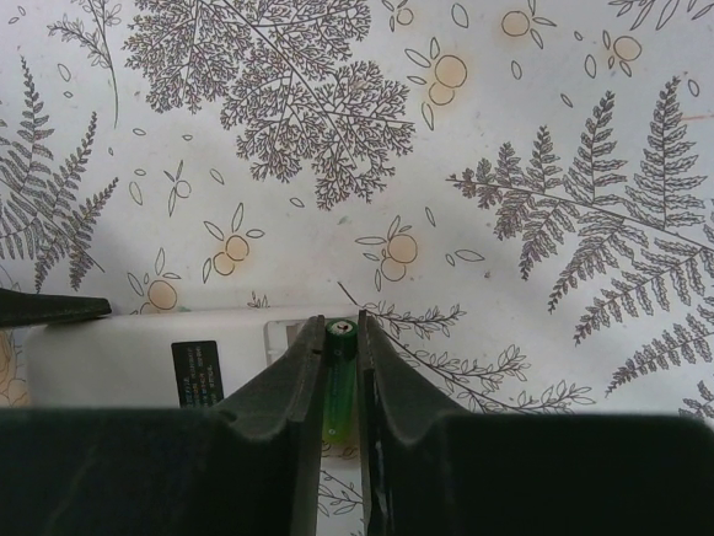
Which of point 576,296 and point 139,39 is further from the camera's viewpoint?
point 139,39

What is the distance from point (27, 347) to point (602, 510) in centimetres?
20.1

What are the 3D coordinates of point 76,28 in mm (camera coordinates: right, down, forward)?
(-112, -96, 188)

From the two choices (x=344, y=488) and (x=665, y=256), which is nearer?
(x=665, y=256)

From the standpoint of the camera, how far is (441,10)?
15.7 cm

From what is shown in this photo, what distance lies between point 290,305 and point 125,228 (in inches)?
2.93

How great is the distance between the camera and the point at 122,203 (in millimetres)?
187

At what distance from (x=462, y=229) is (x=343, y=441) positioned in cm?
8.3

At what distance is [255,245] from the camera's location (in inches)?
6.89

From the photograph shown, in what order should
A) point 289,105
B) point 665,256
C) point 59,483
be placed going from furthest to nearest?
point 289,105
point 665,256
point 59,483

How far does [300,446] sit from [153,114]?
0.508 feet

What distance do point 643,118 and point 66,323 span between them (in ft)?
0.67

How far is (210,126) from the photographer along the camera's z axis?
0.581ft

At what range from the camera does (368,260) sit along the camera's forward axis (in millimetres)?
166

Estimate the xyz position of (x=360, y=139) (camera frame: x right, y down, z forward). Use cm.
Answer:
(0.1, -4.4, 16.5)

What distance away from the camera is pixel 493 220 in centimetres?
15.6

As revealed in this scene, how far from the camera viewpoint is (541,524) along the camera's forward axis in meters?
0.03

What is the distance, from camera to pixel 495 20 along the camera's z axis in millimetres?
153

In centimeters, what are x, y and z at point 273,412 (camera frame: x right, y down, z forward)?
(-1.3, 2.3, 7.7)

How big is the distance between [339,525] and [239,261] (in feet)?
0.34

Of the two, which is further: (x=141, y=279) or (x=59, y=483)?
(x=141, y=279)

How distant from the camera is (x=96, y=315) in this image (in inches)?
7.02

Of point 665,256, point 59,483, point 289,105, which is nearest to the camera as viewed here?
point 59,483
